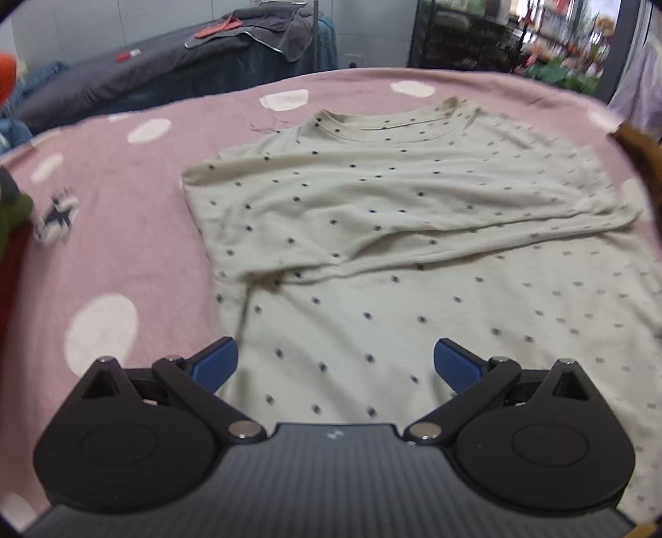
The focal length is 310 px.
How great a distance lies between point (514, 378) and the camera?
0.255 feet

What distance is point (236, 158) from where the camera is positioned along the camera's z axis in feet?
0.816

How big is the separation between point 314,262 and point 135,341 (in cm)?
13.4

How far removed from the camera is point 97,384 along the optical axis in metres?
0.069

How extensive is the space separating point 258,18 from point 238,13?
0.238 feet

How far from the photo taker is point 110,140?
0.333 m

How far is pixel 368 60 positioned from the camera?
4.022ft

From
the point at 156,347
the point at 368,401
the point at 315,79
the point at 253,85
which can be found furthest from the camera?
the point at 253,85

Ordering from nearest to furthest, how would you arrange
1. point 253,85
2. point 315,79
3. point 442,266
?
point 442,266, point 315,79, point 253,85

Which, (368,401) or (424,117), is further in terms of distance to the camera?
(424,117)

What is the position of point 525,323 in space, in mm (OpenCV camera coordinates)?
(128, 39, 174)

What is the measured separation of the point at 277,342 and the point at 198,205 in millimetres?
139

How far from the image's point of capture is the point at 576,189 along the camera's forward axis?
0.248m

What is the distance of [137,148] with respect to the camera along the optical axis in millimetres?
314

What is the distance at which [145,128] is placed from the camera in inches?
13.69

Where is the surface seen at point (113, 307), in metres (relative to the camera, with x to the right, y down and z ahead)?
(-0.161, 0.031, 0.181)

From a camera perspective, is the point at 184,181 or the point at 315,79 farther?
the point at 315,79

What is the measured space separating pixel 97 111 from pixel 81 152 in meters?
0.671

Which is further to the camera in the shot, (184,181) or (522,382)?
(184,181)

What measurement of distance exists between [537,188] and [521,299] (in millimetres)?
130

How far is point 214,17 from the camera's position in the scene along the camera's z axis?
1.022 metres

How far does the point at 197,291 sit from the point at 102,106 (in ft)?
3.283

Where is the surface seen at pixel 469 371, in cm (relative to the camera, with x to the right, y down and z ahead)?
(5.0, 3.9, 10.1)
